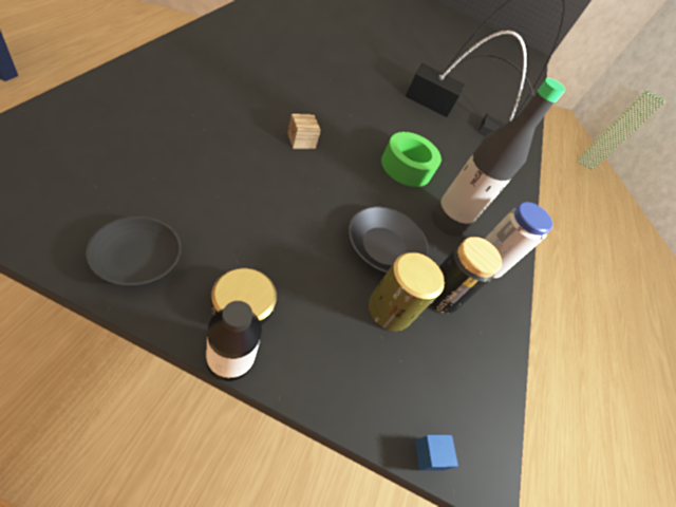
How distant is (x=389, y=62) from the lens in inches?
43.48

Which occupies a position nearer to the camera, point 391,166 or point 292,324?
point 292,324

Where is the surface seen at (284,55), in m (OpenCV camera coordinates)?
(-0.134, -0.497, 0.968)

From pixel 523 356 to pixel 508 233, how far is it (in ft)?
0.661

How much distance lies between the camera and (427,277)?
1.714ft

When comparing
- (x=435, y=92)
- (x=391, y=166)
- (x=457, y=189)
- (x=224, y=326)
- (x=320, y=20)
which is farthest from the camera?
(x=320, y=20)

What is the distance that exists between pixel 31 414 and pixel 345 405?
44.67 inches

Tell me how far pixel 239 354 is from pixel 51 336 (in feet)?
3.933

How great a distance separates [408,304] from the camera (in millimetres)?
521

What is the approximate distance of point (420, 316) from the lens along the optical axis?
618mm

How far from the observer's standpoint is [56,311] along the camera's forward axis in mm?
1310

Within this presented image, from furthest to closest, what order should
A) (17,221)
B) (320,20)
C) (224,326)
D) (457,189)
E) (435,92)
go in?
(320,20) > (435,92) > (457,189) > (17,221) > (224,326)

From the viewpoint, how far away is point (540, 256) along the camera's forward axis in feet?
7.209

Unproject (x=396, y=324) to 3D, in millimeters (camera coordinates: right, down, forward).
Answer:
(86, 105, 567)

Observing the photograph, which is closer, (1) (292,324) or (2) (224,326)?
(2) (224,326)

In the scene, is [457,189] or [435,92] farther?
[435,92]

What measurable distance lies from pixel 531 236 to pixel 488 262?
0.406 feet

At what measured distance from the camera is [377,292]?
56.7cm

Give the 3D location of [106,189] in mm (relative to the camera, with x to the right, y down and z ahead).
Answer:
(-356, -98, 592)

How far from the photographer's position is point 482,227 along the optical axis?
0.791 metres

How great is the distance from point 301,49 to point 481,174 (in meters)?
0.642

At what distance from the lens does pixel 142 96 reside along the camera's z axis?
0.735 meters

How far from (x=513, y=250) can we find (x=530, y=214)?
0.065 metres
